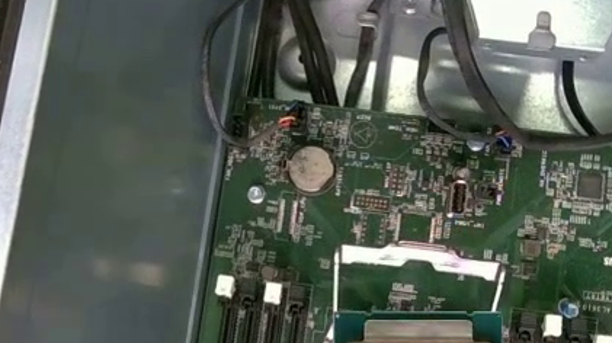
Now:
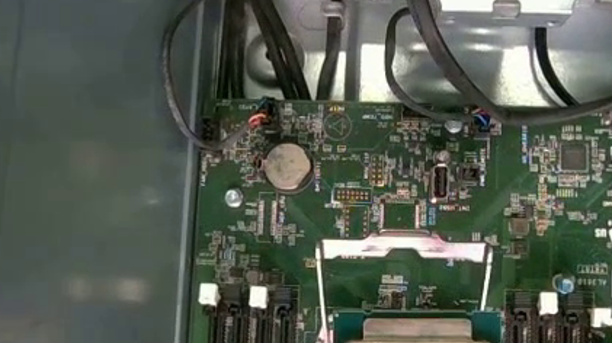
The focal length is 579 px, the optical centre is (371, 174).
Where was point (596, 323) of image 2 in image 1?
out of view
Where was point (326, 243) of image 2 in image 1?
[345, 249]
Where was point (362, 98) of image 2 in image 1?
[389, 108]
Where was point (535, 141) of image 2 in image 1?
[554, 167]
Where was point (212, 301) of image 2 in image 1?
[228, 293]
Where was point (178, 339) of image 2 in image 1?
[191, 326]
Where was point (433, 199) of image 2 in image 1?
[450, 214]
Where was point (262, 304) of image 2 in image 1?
[275, 300]
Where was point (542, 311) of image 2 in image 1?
[546, 333]
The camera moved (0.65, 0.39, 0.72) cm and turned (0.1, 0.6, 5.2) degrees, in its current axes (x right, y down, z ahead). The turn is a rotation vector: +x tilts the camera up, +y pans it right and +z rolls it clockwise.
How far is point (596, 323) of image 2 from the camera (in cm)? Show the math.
In image 1: out of view, so can't triangulate
Depth ~ 22.0 cm
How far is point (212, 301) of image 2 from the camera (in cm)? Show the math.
In image 1: (228, 293)
Lens distortion: small
With the camera's turn undone = (228, 293) rotated by (-0.1, -0.6, -5.2) degrees = (233, 307)
Disparity in x = 233 - 212 = 21 px
Pixels from centre = 233 - 371 = -138 px
Depth = (focal length * move right - pixels from centre * move ahead) / disparity = (579 * 0.65 - (-138) * 0.72) / 21 = (376.35 - (-99.36)) / 21 = 475.71 / 21 = 22.7 cm
